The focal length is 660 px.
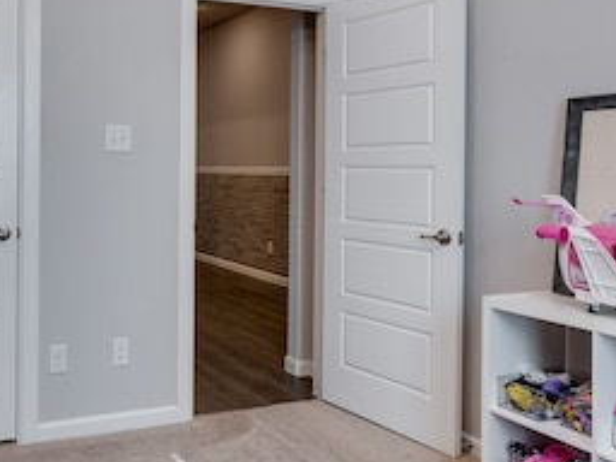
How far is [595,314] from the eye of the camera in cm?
235

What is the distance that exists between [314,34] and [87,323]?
217cm

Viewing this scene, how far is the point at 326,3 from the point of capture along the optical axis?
136 inches

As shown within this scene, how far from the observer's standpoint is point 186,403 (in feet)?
10.5

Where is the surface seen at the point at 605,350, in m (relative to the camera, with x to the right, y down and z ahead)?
(0.82, 0.33, 2.26)

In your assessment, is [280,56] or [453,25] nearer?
[453,25]

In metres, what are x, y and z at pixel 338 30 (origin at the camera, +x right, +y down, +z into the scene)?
(0.12, -1.01, 3.38)

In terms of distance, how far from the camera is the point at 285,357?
4.34 metres

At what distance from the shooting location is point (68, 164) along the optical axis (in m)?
2.76

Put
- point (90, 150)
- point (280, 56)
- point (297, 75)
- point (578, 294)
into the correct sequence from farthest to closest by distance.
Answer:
point (280, 56), point (297, 75), point (90, 150), point (578, 294)

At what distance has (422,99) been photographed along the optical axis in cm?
303

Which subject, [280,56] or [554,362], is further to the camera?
[280,56]

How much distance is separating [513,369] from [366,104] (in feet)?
4.33

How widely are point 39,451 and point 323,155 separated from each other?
2.01 meters

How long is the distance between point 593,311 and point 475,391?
94cm

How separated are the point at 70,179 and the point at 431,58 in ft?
5.36

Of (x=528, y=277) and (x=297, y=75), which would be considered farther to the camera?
(x=297, y=75)

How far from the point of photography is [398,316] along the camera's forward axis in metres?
3.21

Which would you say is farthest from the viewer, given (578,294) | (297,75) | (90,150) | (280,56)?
(280,56)

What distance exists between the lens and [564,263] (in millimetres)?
2434

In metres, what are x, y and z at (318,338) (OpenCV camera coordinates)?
(0.01, 0.57, 3.76)

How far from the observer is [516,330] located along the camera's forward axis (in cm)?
262

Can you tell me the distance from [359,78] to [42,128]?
5.01ft
